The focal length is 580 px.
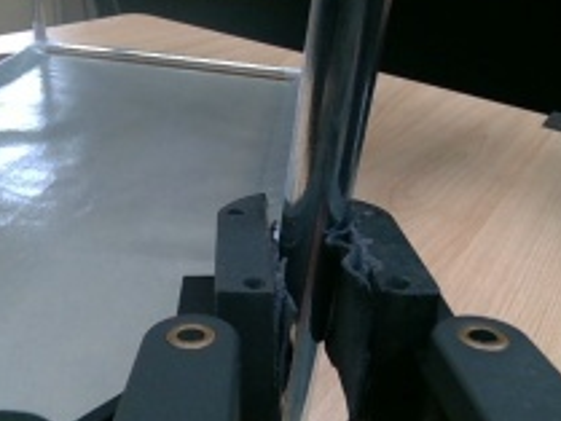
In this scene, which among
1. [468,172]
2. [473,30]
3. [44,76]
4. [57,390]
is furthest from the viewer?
[473,30]

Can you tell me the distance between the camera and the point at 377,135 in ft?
1.486

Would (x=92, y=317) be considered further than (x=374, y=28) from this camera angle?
Yes

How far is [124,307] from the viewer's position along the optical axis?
0.804 ft

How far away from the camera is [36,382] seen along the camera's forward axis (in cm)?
20.3

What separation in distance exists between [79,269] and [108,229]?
0.037m

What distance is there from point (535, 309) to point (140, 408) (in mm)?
259

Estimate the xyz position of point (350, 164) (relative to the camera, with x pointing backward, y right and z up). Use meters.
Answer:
(-0.090, 0.010, 0.007)

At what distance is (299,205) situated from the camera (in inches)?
3.60

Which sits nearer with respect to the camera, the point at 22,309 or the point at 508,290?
the point at 22,309

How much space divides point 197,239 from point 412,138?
0.738ft

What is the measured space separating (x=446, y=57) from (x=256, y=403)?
3.681 feet

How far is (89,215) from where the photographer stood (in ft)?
1.006

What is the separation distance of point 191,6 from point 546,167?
3.761 ft

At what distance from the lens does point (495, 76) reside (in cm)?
109.4

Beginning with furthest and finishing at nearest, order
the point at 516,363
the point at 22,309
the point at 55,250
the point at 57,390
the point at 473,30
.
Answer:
the point at 473,30
the point at 55,250
the point at 22,309
the point at 57,390
the point at 516,363

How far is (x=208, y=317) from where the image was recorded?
76 millimetres

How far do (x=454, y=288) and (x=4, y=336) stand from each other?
0.670 ft

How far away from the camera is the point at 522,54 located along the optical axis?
3.483ft

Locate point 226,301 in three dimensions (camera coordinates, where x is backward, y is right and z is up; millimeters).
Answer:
(-78, -7, -12)

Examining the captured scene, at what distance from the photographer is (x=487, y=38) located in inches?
42.28

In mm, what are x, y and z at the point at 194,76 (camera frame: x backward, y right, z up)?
(-535, -79, 122)

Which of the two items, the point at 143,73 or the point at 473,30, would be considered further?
the point at 473,30
